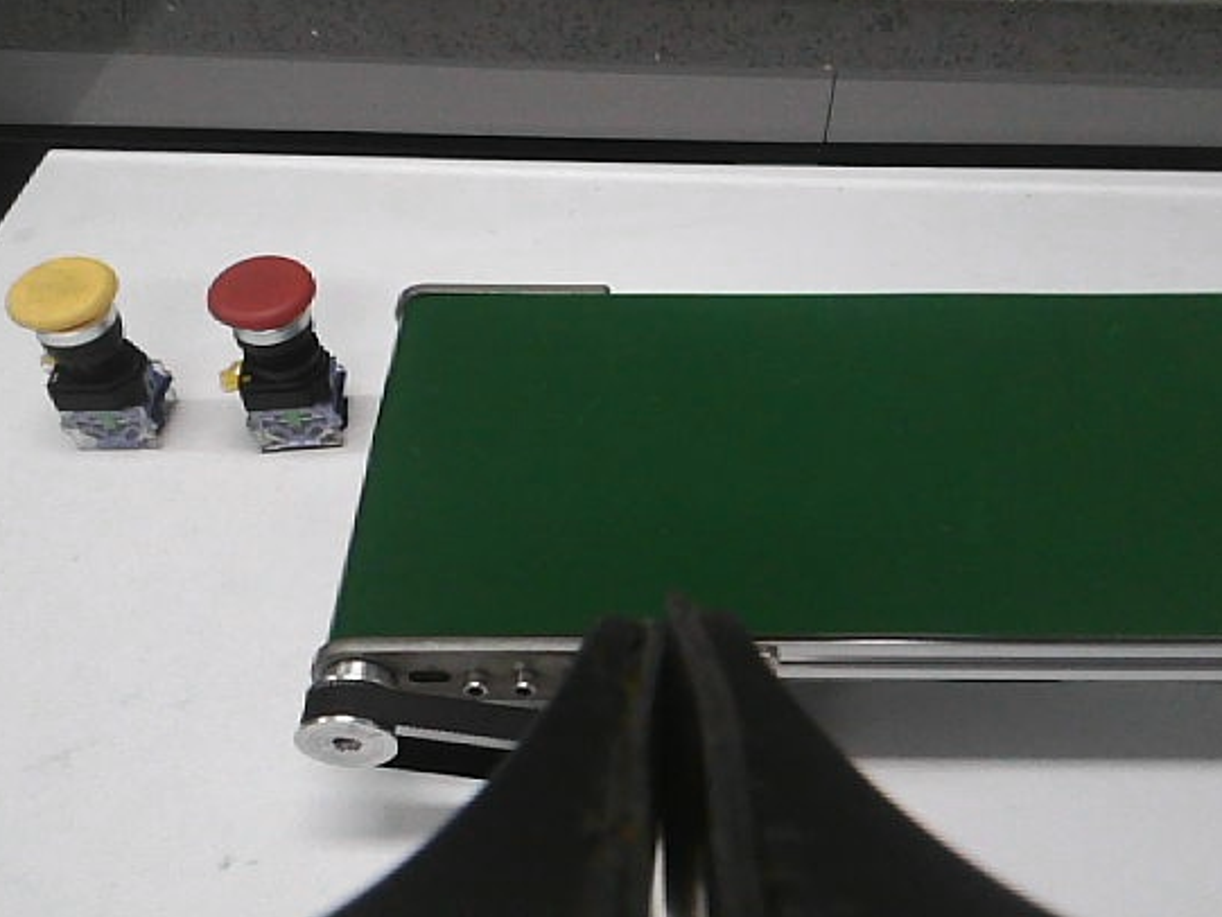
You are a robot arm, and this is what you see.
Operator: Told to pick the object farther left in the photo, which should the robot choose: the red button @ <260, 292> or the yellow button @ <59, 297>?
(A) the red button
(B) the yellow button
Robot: B
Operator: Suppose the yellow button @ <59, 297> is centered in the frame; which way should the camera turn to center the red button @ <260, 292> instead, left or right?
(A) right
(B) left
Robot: A
